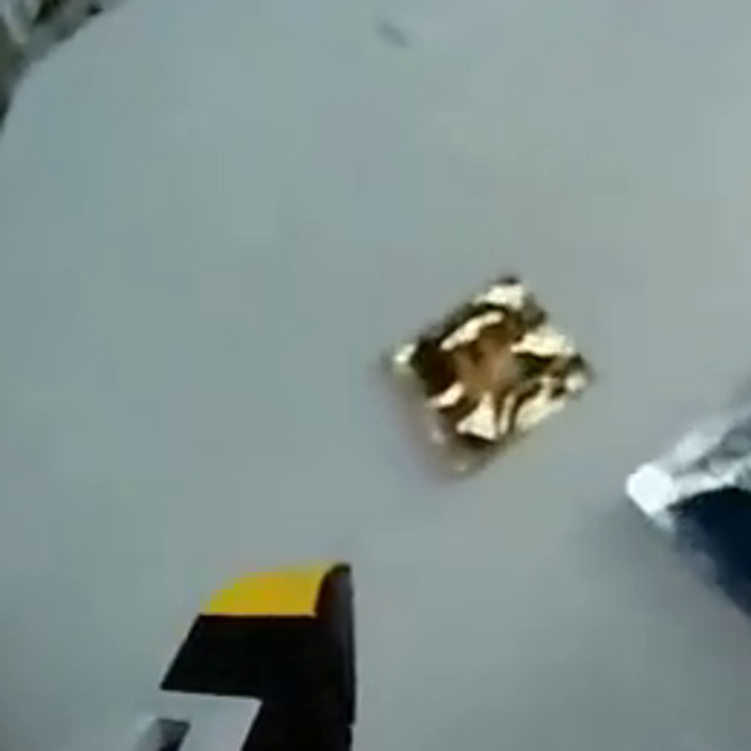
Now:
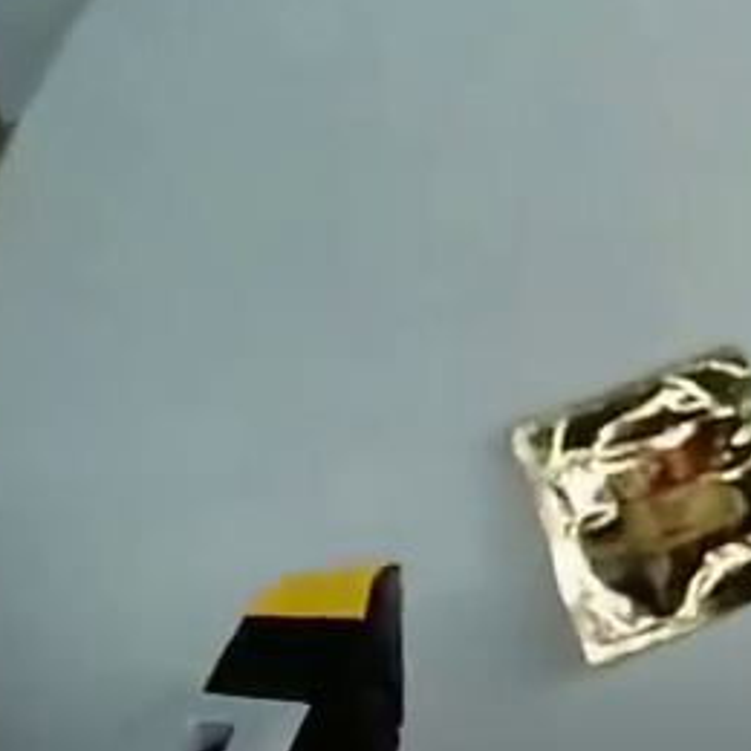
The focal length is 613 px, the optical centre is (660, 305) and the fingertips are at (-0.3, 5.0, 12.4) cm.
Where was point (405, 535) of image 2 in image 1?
[321, 453]
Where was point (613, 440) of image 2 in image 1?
[448, 344]
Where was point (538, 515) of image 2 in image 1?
[412, 397]
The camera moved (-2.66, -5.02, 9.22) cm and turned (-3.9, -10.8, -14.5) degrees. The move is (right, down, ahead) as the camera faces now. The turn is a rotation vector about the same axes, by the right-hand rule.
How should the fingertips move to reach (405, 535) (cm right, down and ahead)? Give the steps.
In image 1: (321, 453)
Lens distortion: too large to triangulate
Depth ≈ 13.5 cm
Right of the camera ≈ -6.3 cm
Down from the camera ≈ 5.7 cm
Offset = (right, down, depth) - fingertips = (-6.3, 5.7, 13.5) - (-0.3, 5.0, 12.4) = (-6.0, 0.7, 1.1) cm
Would closing now pinch that exact spot? no
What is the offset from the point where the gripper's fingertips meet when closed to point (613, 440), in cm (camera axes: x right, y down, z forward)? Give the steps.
In image 1: (448, 344)
Lens distortion: small
With the camera's turn undone = (448, 344) rotated by (3.9, 10.8, 14.5) degrees = (572, 264)
Shift in y = 264 - 440 = -176 px
Pixels from centre = 264 - 305 = -41 px
Depth = (focal length * move down - pixels from centre * move ahead) / shift = (613 * (-5.02) - (-41) * 9.22) / (-176) = (-3077.26 - (-378.02)) / (-176) = -2699.24 / (-176) = 15.3 cm
Right of the camera = (x - centre x) * depth / focal length = (613 - 660) * 15.3 / 613 = -1.2 cm
Down from the camera = (y - centre y) * depth / focal length = (440 - 305) * 15.3 / 613 = 3.4 cm
Offset = (right, down, depth) - fingertips = (-1.2, 3.4, 15.3) - (-0.3, 5.0, 12.4) = (-0.9, -1.6, 2.9) cm
Would closing now pinch that exact spot? no
